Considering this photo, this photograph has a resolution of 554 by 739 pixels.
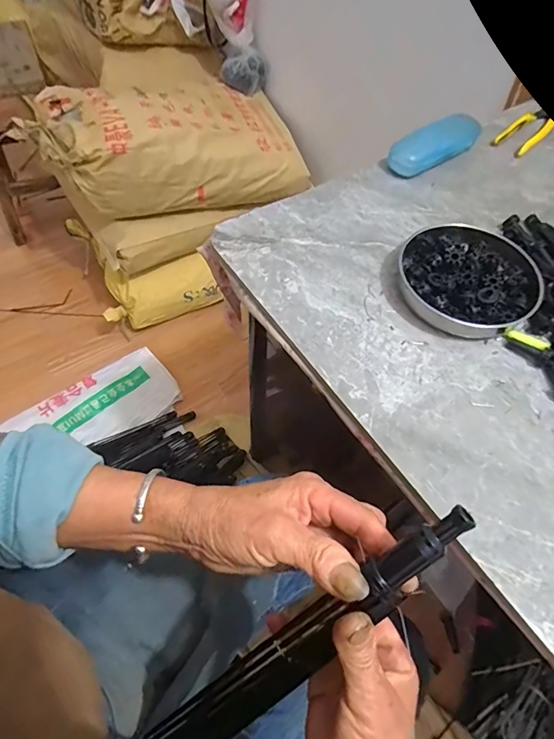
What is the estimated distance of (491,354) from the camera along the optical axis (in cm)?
42.3

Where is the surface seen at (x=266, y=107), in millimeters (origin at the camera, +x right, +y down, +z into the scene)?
(-34, -807, 1339)

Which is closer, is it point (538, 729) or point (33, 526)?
point (33, 526)

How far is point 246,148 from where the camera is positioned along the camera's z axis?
117.7 cm

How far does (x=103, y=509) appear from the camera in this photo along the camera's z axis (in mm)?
285

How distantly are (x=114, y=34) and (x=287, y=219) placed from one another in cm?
119.3

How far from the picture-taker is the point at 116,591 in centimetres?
43.1

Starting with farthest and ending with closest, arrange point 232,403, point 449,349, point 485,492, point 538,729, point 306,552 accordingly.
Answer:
point 232,403
point 538,729
point 449,349
point 485,492
point 306,552

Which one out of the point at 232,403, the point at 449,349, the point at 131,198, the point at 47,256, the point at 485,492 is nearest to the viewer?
the point at 485,492

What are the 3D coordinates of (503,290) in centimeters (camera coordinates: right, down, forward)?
(22.7, -8.0, 43.6)

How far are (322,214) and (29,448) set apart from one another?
402 mm

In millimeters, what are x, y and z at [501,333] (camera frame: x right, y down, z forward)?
(223, -35, 431)

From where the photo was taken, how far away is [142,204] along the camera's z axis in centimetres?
112.5

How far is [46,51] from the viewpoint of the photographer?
1816mm

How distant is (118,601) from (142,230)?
0.980 m

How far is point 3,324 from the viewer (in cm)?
142.7

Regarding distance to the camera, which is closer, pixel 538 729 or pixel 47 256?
pixel 538 729

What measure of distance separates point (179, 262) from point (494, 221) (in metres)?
0.959

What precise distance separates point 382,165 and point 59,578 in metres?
0.618

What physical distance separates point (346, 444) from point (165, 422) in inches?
25.87

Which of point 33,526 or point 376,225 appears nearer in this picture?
point 33,526

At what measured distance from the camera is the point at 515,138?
633mm

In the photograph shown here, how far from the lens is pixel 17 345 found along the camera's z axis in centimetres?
138.1
